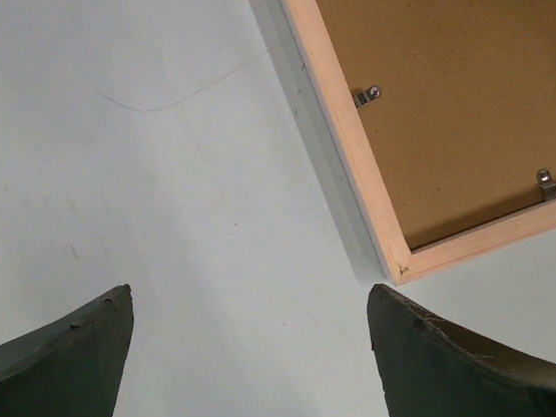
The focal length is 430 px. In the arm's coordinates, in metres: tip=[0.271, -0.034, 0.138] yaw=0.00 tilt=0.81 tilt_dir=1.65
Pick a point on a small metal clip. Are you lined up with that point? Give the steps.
Small metal clip: pixel (370, 94)
Where the gripper would land if lowered straight down: (268, 256)
Gap right in the picture: about 0.061 m
Gap up in the picture: about 0.097 m
Picture right, in the arm's axes = (cos(yaw), sin(yaw)) = (cos(0.00), sin(0.00)) = (1.000, 0.000)
Picture up, in the arm's axes = (-sin(yaw), cos(yaw)) = (0.000, 1.000)
Move = gap right * picture right + gap up * picture up = 0.061 * (1.000, 0.000) + 0.097 * (0.000, 1.000) = (0.061, 0.097) m
Target = tip + move = (0.271, -0.034) + (0.061, 0.097) = (0.332, 0.063) m
Distance to move = sqrt(0.061^2 + 0.097^2) = 0.115 m
Lined up (within 0.02 m)? 0.115 >= 0.02, so no
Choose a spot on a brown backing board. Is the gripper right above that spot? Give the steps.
Brown backing board: pixel (526, 83)
Where the gripper would land if lowered straight down: (268, 256)
Gap right in the picture: about 0.151 m
Gap up in the picture: about 0.102 m
Picture right, in the arm's axes = (cos(yaw), sin(yaw)) = (cos(0.00), sin(0.00)) = (1.000, 0.000)
Picture up, in the arm's axes = (-sin(yaw), cos(yaw)) = (0.000, 1.000)
Move = gap right * picture right + gap up * picture up = 0.151 * (1.000, 0.000) + 0.102 * (0.000, 1.000) = (0.151, 0.102) m
Target = tip + move = (0.271, -0.034) + (0.151, 0.102) = (0.422, 0.068) m
Distance to move = sqrt(0.151^2 + 0.102^2) = 0.182 m
Lined up (within 0.02 m)? 0.182 >= 0.02, so no
